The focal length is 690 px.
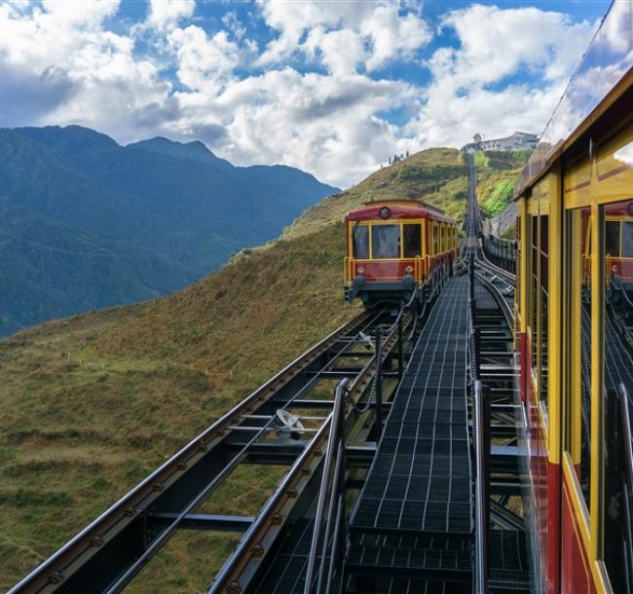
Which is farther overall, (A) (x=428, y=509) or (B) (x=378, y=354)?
(B) (x=378, y=354)

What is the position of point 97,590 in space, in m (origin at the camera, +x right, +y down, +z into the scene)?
(-1.51, 2.03, 4.76)

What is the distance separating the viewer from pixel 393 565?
5098 mm

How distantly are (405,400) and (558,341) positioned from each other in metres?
6.39

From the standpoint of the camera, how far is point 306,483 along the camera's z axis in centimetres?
615

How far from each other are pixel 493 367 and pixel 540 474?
20.4ft

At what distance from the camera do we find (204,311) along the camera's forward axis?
34.2 m

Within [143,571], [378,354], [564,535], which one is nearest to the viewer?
[564,535]

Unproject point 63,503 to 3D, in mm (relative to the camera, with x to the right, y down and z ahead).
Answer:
(-6062, 4964, 16500)

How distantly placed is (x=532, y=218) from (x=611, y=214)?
3.22m

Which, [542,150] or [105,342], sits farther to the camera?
[105,342]

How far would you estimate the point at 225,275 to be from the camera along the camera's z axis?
125 ft

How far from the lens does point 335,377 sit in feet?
36.7

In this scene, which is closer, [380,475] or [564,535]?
[564,535]

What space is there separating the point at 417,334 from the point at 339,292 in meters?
16.4

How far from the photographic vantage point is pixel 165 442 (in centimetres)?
1945

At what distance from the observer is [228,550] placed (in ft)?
48.6

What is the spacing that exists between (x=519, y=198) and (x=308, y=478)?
10.3 feet

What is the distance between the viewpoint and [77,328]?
131ft

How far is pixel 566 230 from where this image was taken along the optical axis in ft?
9.43

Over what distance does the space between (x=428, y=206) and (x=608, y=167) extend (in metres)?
16.5

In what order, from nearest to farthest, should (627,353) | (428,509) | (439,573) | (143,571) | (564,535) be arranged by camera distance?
(627,353) < (564,535) < (439,573) < (428,509) < (143,571)

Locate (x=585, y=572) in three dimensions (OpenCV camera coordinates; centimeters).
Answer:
(88, 90, 224)
